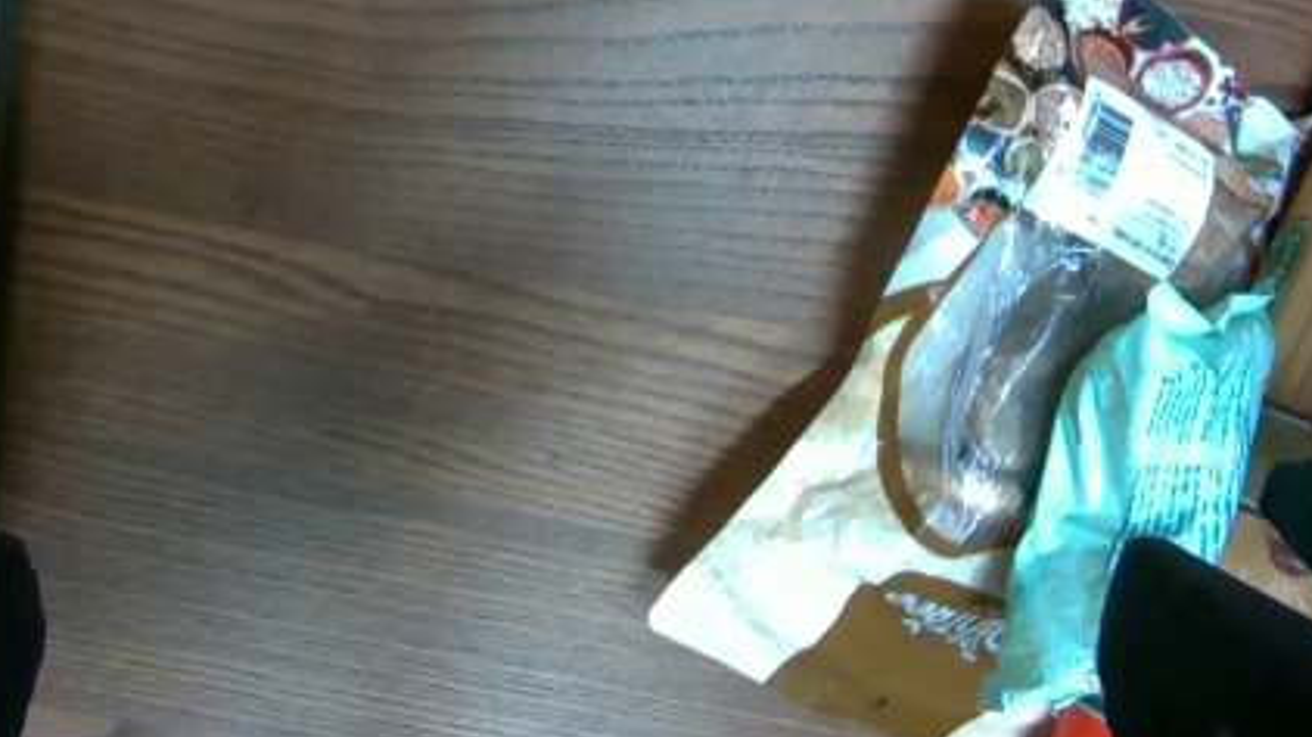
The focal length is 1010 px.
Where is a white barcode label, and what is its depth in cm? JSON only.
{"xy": [1130, 175], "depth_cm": 27.5}
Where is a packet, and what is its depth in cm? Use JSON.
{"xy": [840, 592], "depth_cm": 29.5}
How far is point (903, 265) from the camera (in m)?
0.29
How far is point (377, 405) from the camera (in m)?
0.31
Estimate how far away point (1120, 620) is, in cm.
8.9
